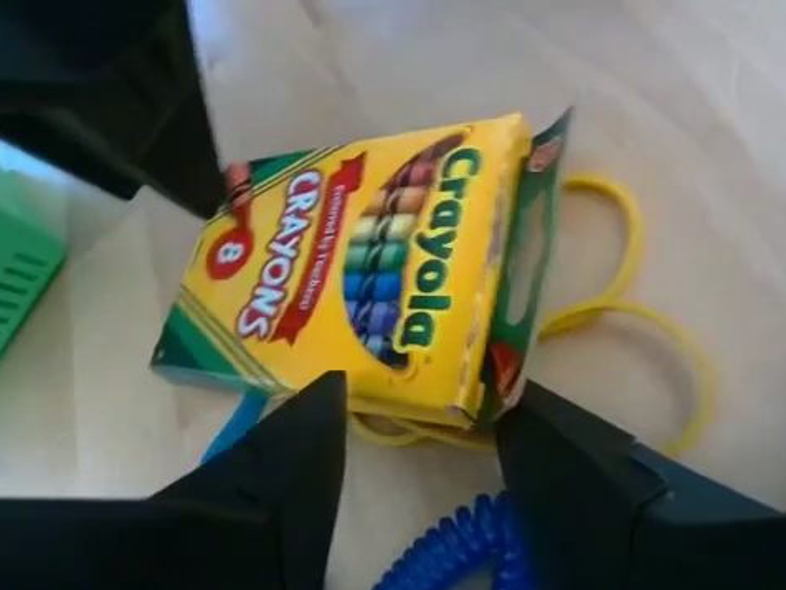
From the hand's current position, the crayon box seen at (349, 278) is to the left.
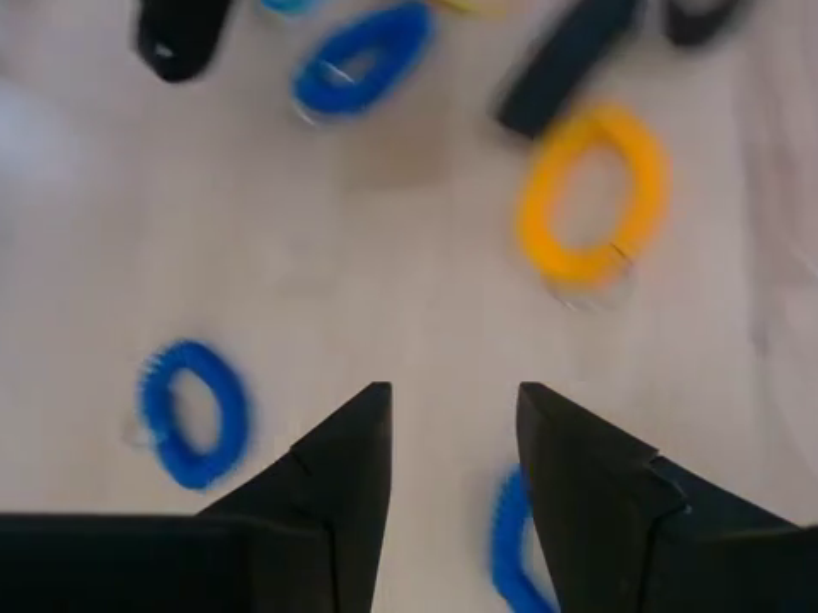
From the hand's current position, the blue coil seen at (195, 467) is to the left.
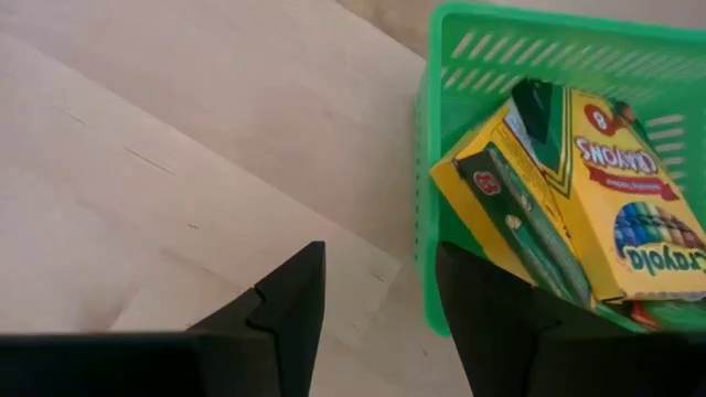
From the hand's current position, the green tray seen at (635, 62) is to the right.
